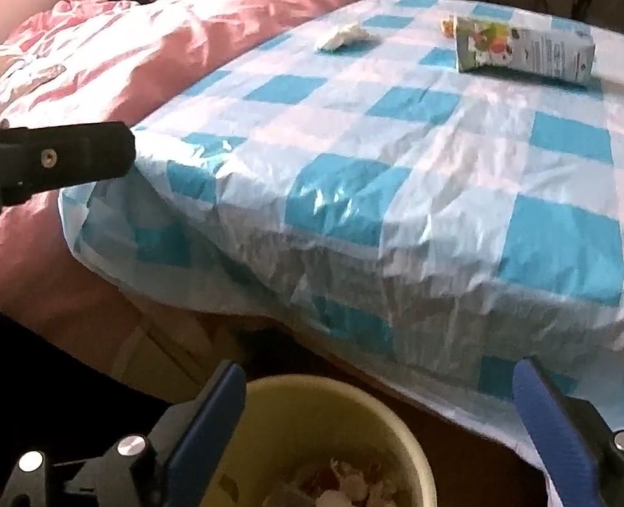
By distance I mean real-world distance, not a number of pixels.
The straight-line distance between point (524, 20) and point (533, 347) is 0.454 m.
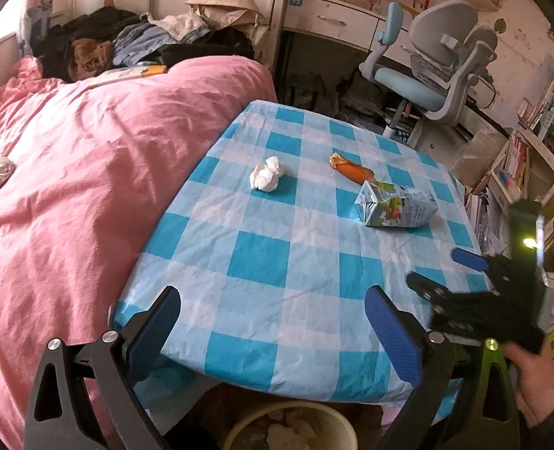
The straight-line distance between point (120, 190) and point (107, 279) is 0.096 m.
